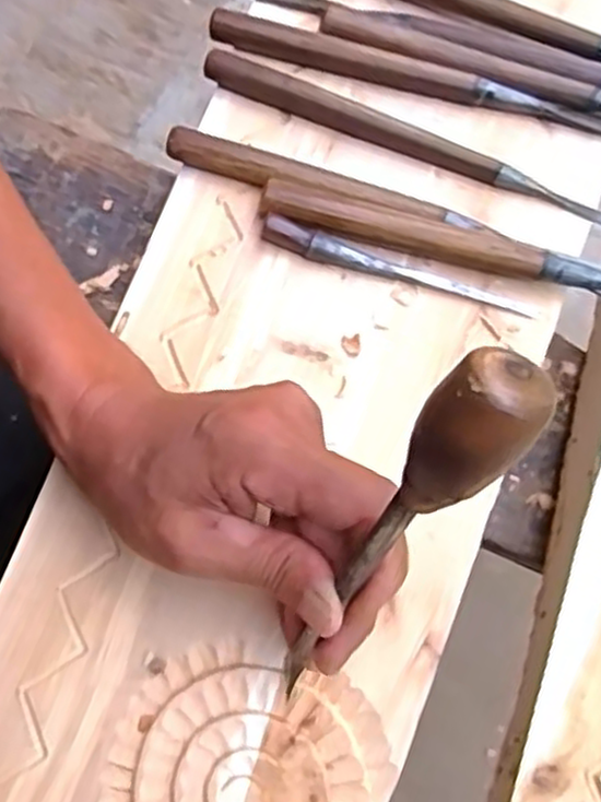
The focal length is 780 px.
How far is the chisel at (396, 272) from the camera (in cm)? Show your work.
Opposite edges: (262, 224), (530, 319)
Actual span: about 14.5 cm
Span in pixels = sqrt((530 - 262)^2 + (319 - 224)^2) = 284 px
Depth = focal length * actual span / span in pixels = 780 * 14.5 / 284 = 39.8 cm
